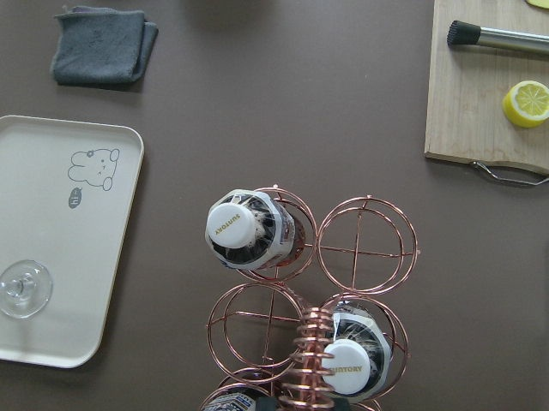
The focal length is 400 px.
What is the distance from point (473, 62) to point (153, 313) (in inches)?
21.50

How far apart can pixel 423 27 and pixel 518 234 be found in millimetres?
325

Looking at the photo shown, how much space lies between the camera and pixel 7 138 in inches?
21.44

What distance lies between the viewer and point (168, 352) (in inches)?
18.53

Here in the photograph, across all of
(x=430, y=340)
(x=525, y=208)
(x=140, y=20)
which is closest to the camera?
(x=430, y=340)

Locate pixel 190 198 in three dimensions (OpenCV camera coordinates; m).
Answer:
(-0.111, -0.013, 0.522)

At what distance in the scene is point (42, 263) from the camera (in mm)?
498

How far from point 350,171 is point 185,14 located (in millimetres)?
344

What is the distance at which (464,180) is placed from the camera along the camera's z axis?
0.527 metres

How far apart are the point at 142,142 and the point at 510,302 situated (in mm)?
508

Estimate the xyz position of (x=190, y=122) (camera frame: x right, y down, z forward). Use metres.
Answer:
(-0.116, -0.117, 0.551)

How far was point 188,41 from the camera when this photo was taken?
587mm

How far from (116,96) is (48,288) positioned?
27.2cm

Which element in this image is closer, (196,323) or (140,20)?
(196,323)

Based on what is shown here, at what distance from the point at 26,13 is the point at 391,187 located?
0.601 metres

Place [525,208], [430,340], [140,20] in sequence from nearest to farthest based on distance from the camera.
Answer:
[430,340] < [525,208] < [140,20]

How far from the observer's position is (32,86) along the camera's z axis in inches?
22.31

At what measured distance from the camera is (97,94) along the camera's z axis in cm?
56.3

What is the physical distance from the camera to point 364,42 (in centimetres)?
58.5

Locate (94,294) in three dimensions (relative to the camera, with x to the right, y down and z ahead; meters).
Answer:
(-0.220, 0.107, 0.487)

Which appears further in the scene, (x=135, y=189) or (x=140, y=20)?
(x=140, y=20)

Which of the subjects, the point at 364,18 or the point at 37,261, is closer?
the point at 37,261

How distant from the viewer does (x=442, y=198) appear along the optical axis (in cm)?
52.0
